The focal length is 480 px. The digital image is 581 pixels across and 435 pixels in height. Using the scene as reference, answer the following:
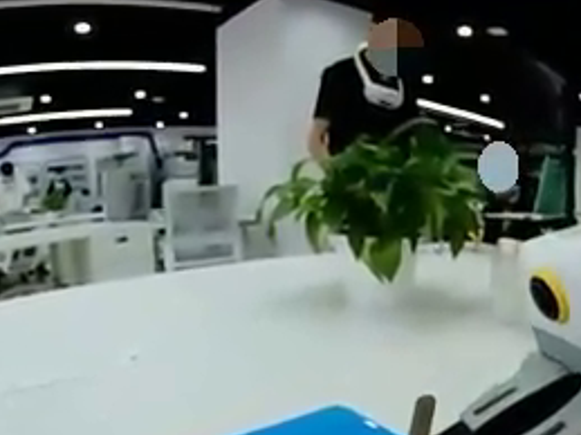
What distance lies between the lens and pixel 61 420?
40.2 centimetres

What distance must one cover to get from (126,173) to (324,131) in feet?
7.00

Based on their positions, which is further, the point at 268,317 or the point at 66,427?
the point at 268,317

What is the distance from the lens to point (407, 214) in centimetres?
75.4

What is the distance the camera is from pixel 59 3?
3.34m

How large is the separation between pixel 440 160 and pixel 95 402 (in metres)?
0.64

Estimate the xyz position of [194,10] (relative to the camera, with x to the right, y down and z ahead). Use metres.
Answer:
(-0.807, -1.889, 3.875)

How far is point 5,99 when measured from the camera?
15.124ft

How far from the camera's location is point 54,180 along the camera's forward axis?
4795 mm

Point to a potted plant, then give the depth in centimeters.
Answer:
[384, 196], 72.6 centimeters

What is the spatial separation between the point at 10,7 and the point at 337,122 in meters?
3.19

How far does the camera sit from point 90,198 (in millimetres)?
4931

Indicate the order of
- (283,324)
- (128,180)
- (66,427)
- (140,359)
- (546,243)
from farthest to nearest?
(128,180), (283,324), (140,359), (66,427), (546,243)

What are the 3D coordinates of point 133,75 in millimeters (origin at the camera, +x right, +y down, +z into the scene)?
(-1721, -1697, 5033)

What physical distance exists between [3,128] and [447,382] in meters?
5.50

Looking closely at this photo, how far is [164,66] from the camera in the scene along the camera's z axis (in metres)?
4.79

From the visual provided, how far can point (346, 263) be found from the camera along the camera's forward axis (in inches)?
50.29

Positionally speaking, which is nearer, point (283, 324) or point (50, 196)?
point (283, 324)
